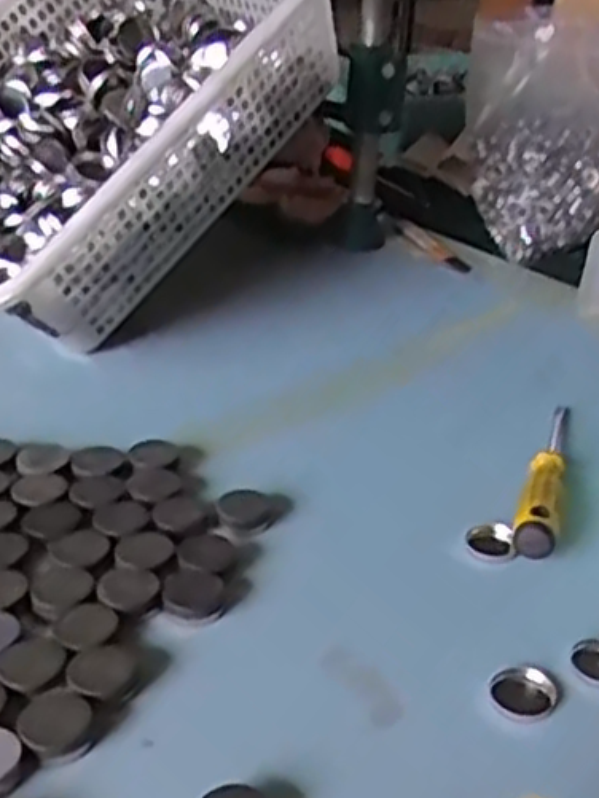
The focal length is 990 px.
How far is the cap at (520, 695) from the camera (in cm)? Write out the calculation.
Edge pixels: (488, 692), (560, 693)
Physical size across the line of sight ≈ 3.7 cm
Size in the image = √((560 − 488)² + (693 − 692)²) = 72 px
Distance = focal length × physical size / size in the image = 990 × 3.7 / 72 = 50.9 cm
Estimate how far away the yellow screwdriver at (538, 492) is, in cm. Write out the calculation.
Edge pixels: (559, 406), (540, 559)
Physical size across the line of sight ≈ 10.7 cm
Size in the image = √((559 − 540)² + (559 − 406)²) = 154 px
Distance = focal length × physical size / size in the image = 990 × 10.7 / 154 = 68.8 cm
